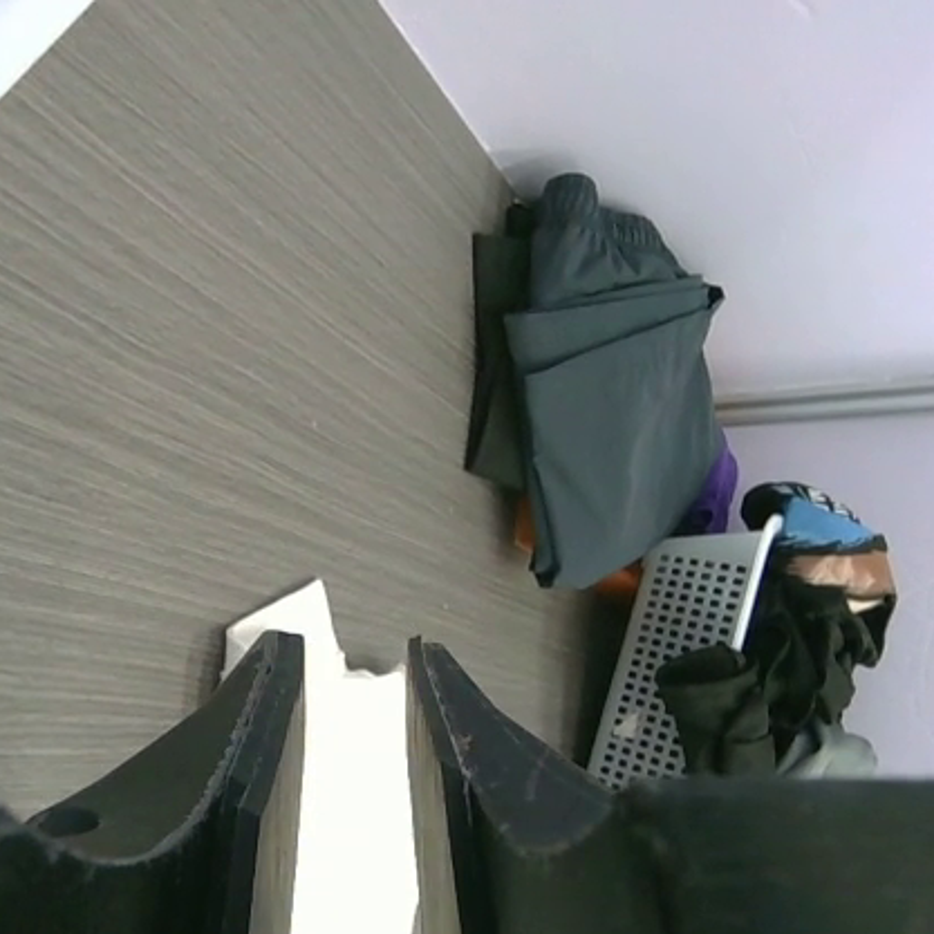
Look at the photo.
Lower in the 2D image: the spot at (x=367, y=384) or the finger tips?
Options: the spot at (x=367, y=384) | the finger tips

the finger tips

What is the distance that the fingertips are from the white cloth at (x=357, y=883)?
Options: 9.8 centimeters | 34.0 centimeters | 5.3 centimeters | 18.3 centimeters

34.0 centimeters

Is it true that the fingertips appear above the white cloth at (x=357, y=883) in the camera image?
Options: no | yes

yes

